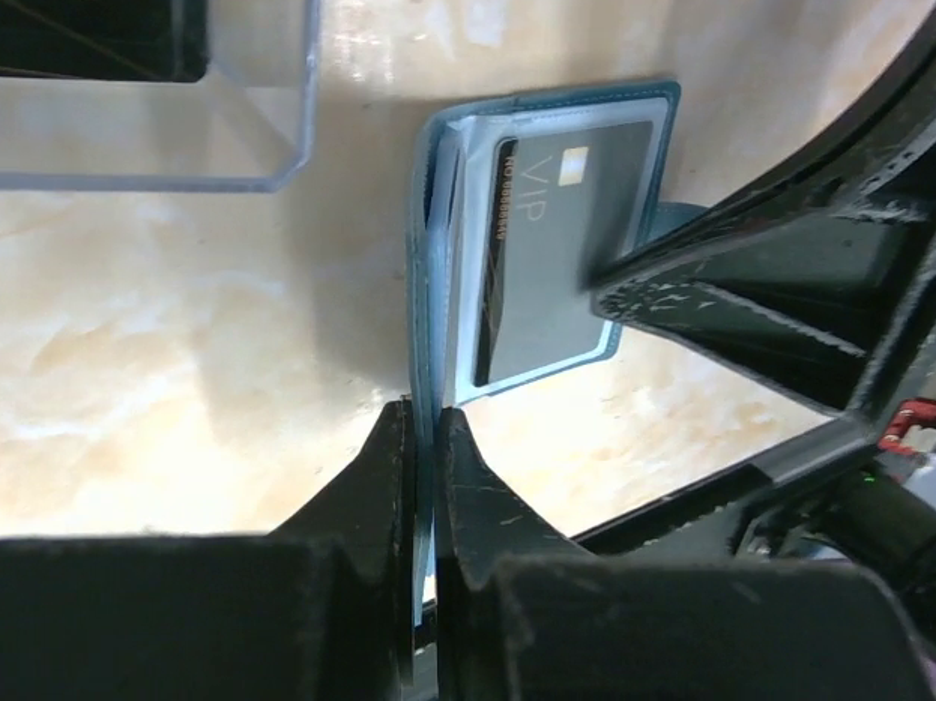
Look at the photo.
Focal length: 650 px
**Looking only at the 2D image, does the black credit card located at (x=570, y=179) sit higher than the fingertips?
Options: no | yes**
yes

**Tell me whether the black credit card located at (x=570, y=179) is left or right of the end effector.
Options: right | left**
right

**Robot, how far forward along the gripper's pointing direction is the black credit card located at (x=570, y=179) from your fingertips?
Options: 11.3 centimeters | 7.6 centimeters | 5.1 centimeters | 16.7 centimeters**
7.6 centimeters

